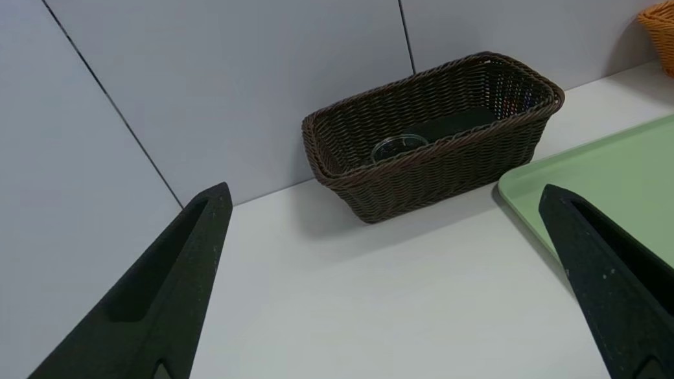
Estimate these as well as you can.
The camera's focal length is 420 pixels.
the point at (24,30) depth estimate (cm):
45.0
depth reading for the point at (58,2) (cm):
49.3
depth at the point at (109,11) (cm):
50.6
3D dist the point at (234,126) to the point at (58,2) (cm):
24.1
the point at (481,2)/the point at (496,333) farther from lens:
point at (481,2)
